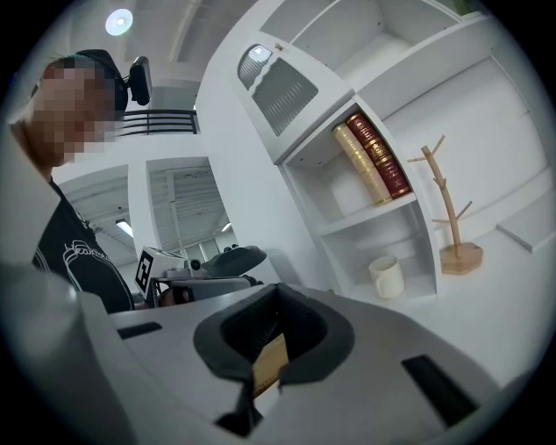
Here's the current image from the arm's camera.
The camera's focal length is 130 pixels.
**point (292,114) or point (284,247) nearer to camera
Reply in plain English.**
That's point (292,114).

**In terms of distance from the camera, does point (246,214) exceed point (270,107)? (Y/N)**
Y.

**Depth estimate for point (360,172), please. Give it in inches. Reply in plain English.**
That's 10.8 inches.

**point (160,199) further than 40 inches from cam
(Y/N)**
Y.

**What's the distance from my viewpoint to point (172,203), in inches? Reply in plain English.**
85.4 inches, roughly.

